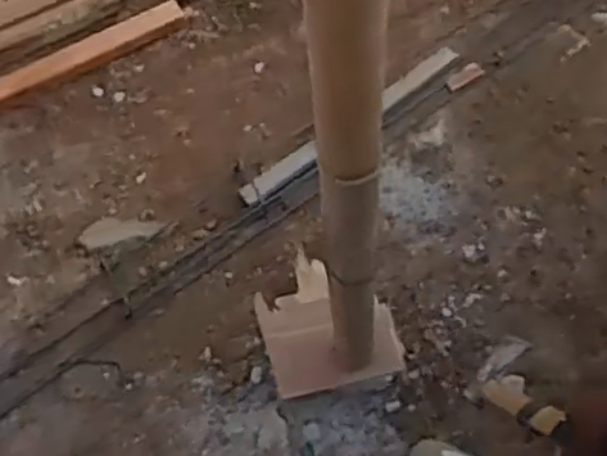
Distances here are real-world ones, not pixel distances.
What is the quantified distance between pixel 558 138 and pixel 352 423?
764 millimetres

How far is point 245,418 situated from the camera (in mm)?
1459

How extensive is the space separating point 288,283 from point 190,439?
35.8cm

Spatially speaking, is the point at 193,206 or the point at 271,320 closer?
the point at 271,320

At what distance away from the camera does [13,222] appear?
1.68 m

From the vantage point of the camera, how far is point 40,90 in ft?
5.83

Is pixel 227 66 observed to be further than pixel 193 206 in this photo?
Yes

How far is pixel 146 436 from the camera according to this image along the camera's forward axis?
145.8 cm

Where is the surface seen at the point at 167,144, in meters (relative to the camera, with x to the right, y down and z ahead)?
(-0.302, -0.185, 1.738)

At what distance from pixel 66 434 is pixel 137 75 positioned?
81.9 cm

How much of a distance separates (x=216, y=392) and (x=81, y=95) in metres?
0.75

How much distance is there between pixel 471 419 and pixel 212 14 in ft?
3.66

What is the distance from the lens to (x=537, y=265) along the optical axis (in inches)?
61.89

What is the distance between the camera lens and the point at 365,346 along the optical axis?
1255 mm

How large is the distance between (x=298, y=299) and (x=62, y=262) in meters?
0.51

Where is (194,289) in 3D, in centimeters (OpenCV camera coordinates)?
(-22.0, 12.4, 158.3)

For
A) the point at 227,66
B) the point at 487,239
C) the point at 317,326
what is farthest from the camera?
the point at 227,66

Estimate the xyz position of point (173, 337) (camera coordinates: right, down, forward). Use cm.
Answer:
(-25.4, 21.4, 154.6)

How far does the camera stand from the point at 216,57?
1861mm

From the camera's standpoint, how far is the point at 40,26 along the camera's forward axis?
1.84 metres

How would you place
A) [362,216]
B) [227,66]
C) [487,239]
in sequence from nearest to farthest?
[362,216] < [487,239] < [227,66]

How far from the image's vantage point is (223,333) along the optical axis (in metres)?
1.55

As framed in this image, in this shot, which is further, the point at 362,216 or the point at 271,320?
the point at 271,320
